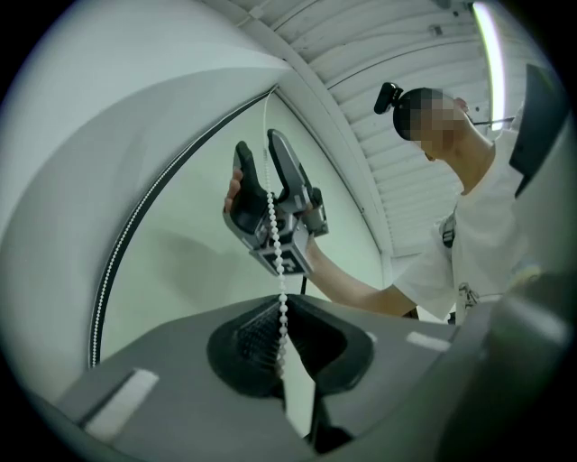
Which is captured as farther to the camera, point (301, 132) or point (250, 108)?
point (301, 132)

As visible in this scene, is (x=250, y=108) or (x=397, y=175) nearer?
(x=250, y=108)

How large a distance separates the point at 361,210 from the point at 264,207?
182.5cm

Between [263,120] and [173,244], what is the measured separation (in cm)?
64.0

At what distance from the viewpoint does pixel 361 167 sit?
1.287 meters

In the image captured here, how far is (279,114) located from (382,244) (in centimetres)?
283.5

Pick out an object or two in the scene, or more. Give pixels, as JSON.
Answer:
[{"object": "beads", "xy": [275, 244]}]

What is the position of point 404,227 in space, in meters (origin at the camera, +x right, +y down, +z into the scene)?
(2.379, -0.033, 2.217)

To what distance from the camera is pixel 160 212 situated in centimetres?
20.6

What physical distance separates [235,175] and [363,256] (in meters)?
1.477

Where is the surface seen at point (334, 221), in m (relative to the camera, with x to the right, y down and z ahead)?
(0.322, -0.052, 0.857)

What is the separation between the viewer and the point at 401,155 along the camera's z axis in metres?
1.173

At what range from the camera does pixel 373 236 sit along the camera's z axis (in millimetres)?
2132

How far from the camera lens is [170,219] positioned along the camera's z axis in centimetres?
21.8

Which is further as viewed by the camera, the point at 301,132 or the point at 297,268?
the point at 301,132

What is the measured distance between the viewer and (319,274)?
0.231 meters

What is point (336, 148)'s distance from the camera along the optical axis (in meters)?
1.084

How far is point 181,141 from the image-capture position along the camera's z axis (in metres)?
0.248
